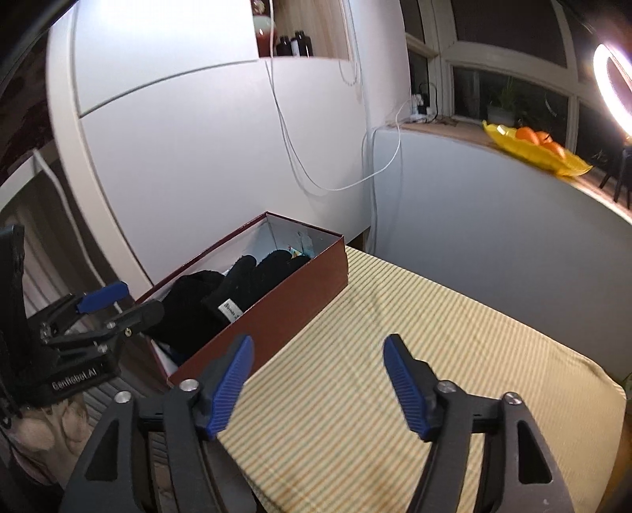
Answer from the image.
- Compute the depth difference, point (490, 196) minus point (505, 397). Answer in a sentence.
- The offset in depth of point (490, 196) relative to point (505, 397) is 0.376 m.
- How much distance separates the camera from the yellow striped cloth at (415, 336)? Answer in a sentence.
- Looking through the camera, the yellow striped cloth at (415, 336) is about 0.312 m away.
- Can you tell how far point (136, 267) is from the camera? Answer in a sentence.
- The camera is separated from point (136, 267) by 0.293 m.
